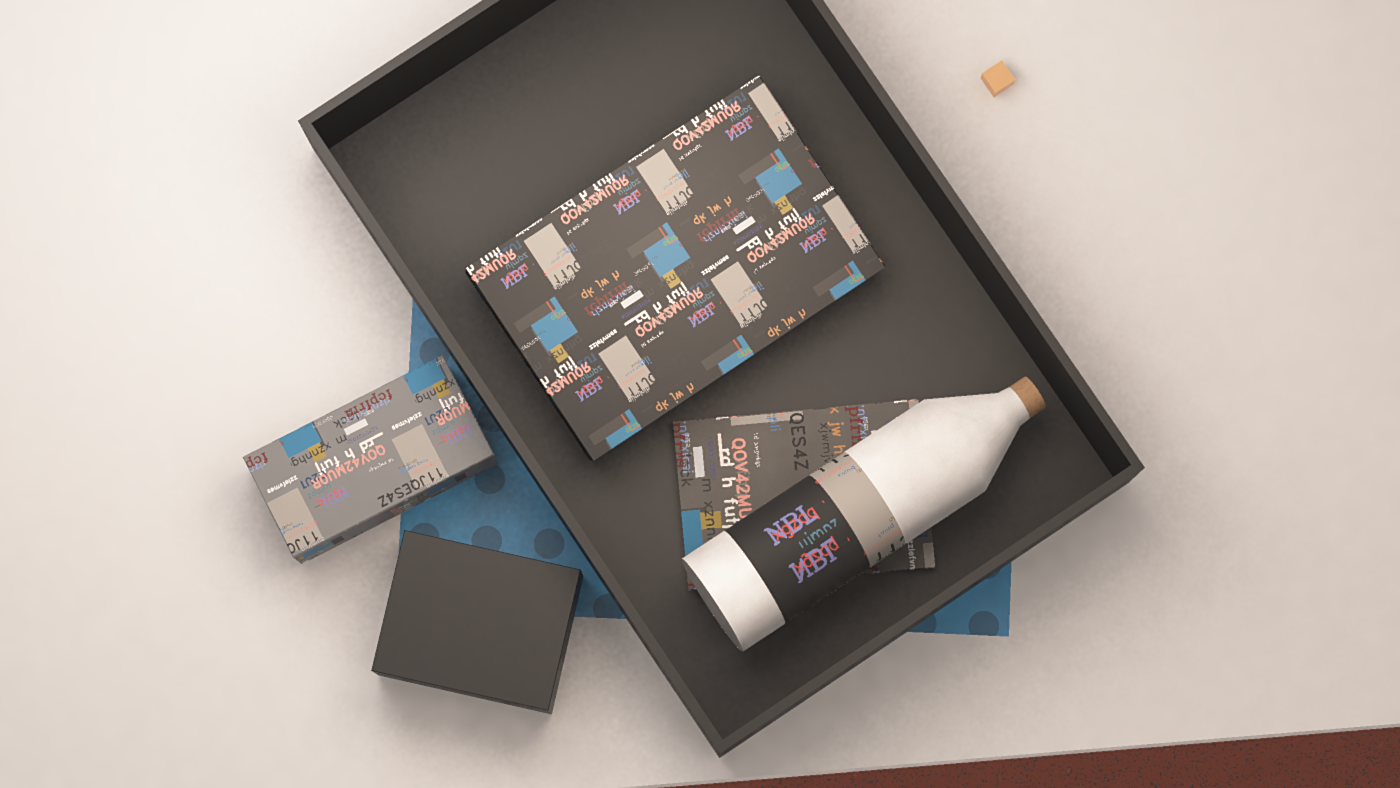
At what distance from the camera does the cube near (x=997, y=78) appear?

~3.10m

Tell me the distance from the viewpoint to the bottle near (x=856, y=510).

~2.97m

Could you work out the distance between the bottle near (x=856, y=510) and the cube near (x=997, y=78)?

~0.39m

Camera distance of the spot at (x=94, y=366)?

~3.09m

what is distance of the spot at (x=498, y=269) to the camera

~3.02m

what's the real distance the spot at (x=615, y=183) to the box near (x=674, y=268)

~0.08m

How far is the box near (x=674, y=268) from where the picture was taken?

~3.03m

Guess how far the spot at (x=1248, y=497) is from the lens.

~3.08m

